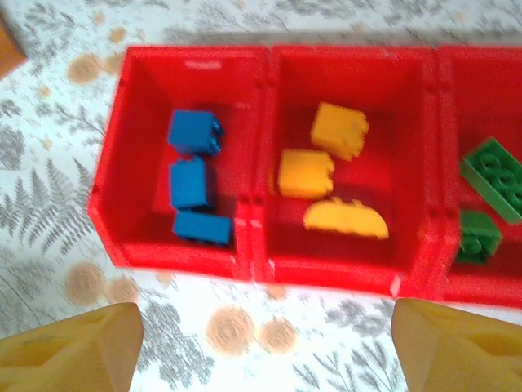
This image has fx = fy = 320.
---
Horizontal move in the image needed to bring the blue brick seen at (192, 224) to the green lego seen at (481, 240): right.
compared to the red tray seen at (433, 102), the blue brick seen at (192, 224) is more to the left in this shot.
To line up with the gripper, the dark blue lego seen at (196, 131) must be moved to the right in this image.
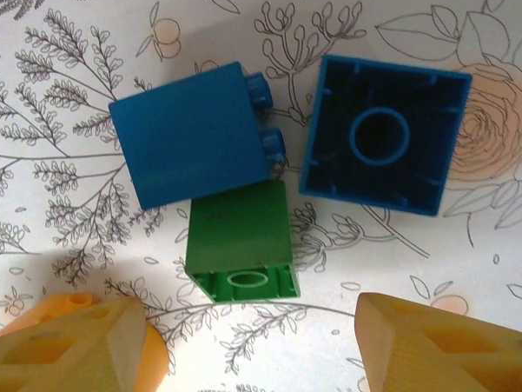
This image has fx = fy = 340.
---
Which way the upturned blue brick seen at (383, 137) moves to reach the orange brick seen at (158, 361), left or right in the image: left.
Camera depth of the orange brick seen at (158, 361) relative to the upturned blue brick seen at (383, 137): farther.
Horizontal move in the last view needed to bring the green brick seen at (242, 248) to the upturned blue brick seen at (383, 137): right.
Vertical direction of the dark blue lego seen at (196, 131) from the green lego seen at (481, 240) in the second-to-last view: up
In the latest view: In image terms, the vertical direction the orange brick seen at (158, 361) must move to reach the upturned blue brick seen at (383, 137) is up.
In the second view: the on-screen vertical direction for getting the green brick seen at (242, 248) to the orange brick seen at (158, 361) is down
